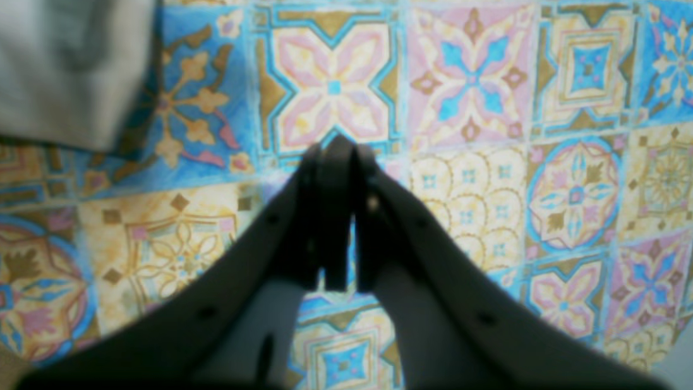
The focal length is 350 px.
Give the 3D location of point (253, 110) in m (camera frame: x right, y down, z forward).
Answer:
(-0.051, -0.046, 0.187)

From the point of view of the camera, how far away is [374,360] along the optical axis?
242 mm

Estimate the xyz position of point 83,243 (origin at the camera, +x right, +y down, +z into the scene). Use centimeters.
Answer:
(-13.7, 2.5, 17.9)

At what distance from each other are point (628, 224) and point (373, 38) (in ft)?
0.828

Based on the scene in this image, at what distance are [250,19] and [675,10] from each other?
0.982 ft

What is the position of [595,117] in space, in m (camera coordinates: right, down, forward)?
(0.178, -0.056, 0.246)

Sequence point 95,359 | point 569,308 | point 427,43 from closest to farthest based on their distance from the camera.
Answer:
point 95,359
point 427,43
point 569,308

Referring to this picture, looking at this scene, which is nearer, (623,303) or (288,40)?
(288,40)

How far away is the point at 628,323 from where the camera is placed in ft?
0.985

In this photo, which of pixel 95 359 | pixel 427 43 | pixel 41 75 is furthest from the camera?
pixel 427 43

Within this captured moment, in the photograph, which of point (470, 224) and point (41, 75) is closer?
point (41, 75)

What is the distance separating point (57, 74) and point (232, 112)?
8.0cm

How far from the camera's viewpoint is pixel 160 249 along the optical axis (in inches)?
7.47

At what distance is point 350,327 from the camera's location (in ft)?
0.760

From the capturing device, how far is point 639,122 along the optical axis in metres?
0.258

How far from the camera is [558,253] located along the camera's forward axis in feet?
0.865

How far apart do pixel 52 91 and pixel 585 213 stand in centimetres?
34.3

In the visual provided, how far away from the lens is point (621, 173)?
26.4 centimetres

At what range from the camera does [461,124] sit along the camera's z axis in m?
0.220

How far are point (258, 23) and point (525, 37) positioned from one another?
166 millimetres

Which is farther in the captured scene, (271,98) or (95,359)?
(271,98)

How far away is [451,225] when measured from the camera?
0.769 ft

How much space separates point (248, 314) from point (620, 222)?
0.316m
